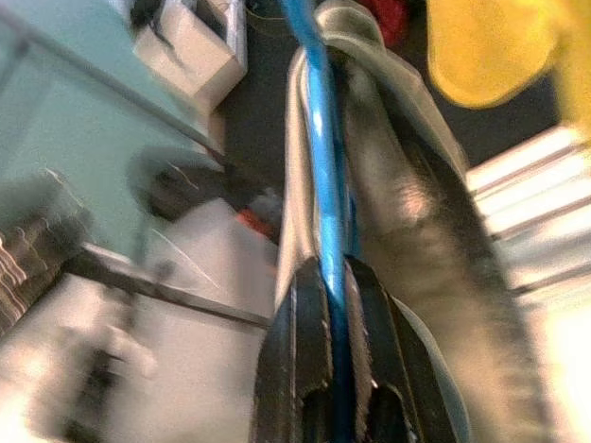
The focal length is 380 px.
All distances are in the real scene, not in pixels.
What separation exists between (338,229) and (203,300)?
2.633 ft

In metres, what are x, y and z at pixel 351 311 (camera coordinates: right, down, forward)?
(0.012, 0.019, 0.081)

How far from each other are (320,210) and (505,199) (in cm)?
88.1

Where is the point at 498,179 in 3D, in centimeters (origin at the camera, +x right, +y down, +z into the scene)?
(46.2, -9.5, 86.0)

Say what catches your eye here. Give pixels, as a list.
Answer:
- grey cloth (401,182)

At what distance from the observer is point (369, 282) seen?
8.5cm

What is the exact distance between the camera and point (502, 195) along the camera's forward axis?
2.801ft

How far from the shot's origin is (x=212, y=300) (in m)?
0.840

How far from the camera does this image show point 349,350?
0.250 feet

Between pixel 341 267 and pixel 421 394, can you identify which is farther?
pixel 341 267

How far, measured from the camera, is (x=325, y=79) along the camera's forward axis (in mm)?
107

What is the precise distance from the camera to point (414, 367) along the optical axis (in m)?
0.068

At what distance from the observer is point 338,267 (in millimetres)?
90

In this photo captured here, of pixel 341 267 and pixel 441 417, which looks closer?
pixel 441 417

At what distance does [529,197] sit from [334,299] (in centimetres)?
89.0

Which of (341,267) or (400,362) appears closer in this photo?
(400,362)

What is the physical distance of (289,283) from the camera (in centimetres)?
8.8

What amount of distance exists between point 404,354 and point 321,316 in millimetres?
17
